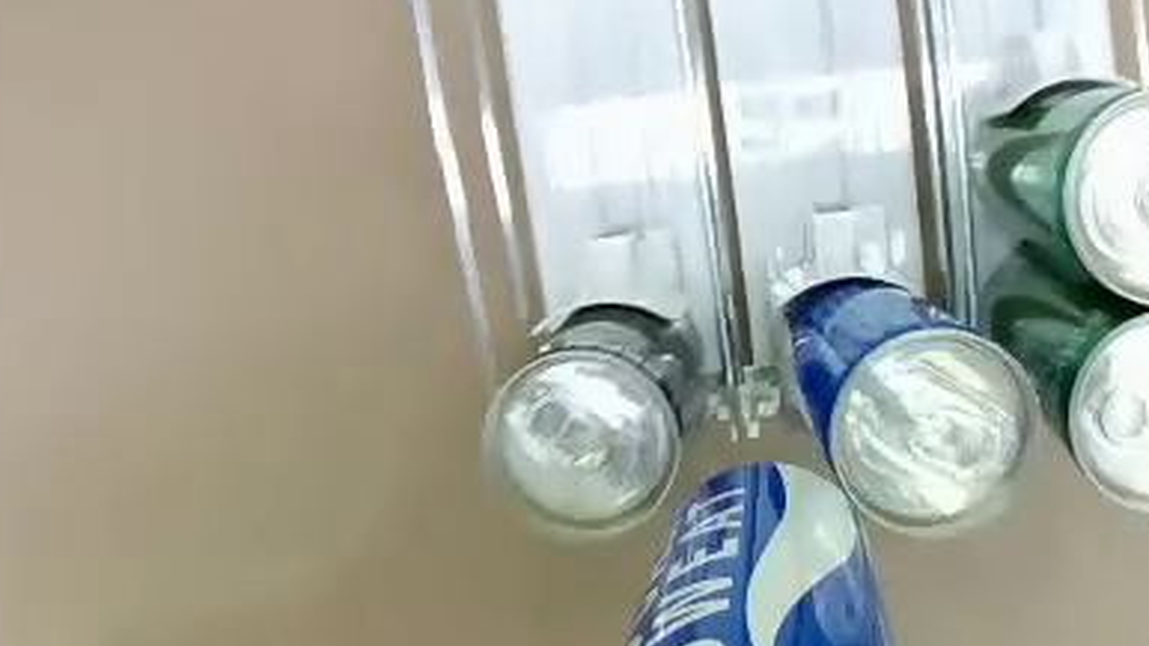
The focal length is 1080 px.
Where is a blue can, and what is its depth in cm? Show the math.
Position in the image: (918, 409)
Edge pixels: (823, 443), (1002, 348)
Size in the image = √((1002 - 823)² + (443 - 348)²) = 203 px
True size ≈ 5.1 cm
Depth = focal length × true size / size in the image = 1080 × 5.1 / 203 = 27.1 cm
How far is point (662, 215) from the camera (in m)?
0.375
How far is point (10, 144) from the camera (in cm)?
39.2
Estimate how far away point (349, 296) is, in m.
0.403
